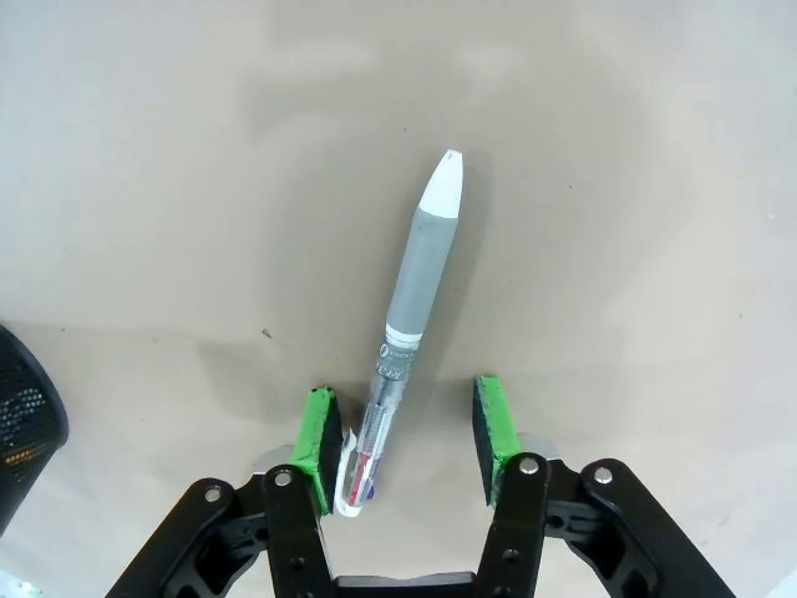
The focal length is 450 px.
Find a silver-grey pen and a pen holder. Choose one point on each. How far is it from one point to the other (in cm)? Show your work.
Silver-grey pen: pixel (417, 287), depth ≈ 12.2 cm
Pen holder: pixel (19, 422), depth ≈ 13.4 cm
Difference in the image plane ≈ 17.0 cm
Depth difference = 13.4 - 12.2 = 1.2 cm
Straight-line distance = √(difference in the image plane² + depth difference²) = √(17.0² + 1.2²) = 17.0 cm
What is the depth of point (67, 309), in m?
0.136
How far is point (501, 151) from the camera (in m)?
0.110
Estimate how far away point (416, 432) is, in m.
0.156
